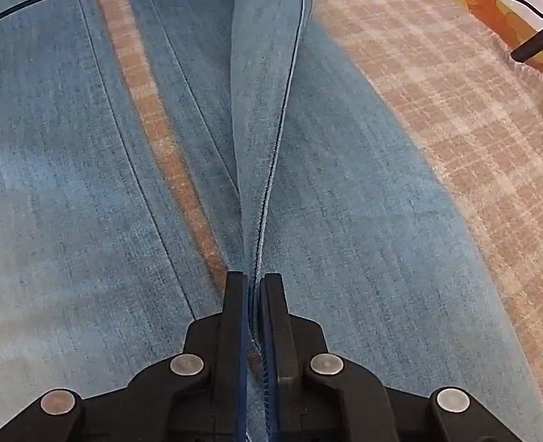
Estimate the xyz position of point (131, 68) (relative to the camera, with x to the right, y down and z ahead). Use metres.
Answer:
(-0.088, -0.094, 0.236)

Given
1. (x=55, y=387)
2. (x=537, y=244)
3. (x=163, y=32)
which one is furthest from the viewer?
(x=163, y=32)

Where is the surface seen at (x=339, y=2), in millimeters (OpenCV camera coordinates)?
(56, -170, 291)

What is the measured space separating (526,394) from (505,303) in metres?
0.048

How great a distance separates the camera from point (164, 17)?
25.5cm

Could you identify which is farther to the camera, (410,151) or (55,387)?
(410,151)

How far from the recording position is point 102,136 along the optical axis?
199 millimetres

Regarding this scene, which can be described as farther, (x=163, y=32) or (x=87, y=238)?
(x=163, y=32)

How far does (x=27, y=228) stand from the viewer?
168mm

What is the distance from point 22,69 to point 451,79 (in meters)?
0.289

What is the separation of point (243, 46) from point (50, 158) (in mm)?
125

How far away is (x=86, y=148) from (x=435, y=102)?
208 millimetres

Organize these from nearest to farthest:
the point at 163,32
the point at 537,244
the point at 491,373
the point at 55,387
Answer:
the point at 55,387 → the point at 491,373 → the point at 537,244 → the point at 163,32

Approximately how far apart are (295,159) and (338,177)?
0.024 meters

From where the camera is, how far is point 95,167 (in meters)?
0.189

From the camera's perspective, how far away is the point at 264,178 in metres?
0.176

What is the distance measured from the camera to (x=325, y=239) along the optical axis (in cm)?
18.7

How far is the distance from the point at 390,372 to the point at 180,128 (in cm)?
15.8

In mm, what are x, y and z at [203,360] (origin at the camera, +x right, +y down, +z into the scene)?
(-13, 29, 80)

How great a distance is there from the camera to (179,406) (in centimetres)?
7.2

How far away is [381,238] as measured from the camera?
0.190 meters

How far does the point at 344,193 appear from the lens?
0.658ft

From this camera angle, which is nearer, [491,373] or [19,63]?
[491,373]
